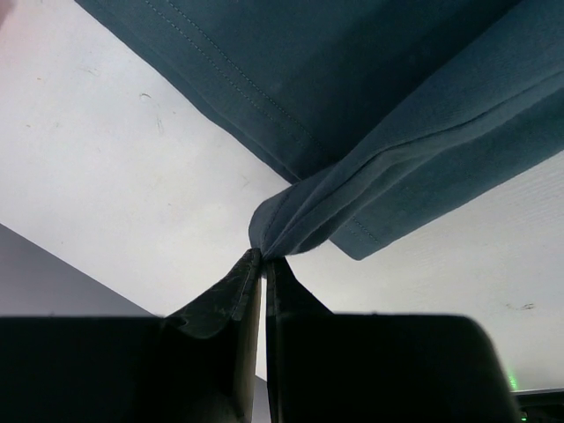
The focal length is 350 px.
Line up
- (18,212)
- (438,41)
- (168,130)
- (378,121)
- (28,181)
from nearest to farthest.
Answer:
(438,41), (378,121), (168,130), (28,181), (18,212)

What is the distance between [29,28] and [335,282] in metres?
0.221

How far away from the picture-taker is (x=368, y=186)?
14.2 centimetres

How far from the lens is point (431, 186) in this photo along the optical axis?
158 mm

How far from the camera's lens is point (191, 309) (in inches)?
3.20

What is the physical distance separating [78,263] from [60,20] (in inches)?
7.96

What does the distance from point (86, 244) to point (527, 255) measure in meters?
0.301

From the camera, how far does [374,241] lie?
193 mm

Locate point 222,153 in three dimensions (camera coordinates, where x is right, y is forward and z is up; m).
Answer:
(-0.029, 0.182, 0.033)

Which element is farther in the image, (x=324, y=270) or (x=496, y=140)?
(x=324, y=270)

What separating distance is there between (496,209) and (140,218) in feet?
0.701

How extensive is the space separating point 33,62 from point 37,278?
0.223m

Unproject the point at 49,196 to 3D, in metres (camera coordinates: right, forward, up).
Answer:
(-0.156, 0.233, 0.014)

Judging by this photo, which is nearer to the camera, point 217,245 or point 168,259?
point 217,245

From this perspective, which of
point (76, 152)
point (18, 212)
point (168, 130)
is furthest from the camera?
point (18, 212)

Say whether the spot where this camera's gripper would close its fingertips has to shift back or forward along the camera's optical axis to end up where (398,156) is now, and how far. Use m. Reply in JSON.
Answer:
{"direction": "back", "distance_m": 0.018}

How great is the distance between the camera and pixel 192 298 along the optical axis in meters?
0.296

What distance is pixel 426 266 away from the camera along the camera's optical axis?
21.7 cm

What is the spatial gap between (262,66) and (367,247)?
11.4 cm

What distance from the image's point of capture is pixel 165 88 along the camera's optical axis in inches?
6.33

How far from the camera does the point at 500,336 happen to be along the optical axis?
25.8 centimetres

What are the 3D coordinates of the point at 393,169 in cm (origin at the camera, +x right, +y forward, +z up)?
(4.7, 14.0, 1.9)

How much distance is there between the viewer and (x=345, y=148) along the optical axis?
167 mm

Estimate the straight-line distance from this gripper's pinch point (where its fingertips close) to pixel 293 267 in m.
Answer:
0.095

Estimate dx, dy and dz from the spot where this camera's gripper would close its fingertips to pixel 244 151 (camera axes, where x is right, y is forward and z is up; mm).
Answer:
(-12, 29, 51)

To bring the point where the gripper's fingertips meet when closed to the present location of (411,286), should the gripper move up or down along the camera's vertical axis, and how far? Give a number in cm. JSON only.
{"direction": "down", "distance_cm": 3.1}

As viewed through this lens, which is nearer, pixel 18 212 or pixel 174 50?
pixel 174 50
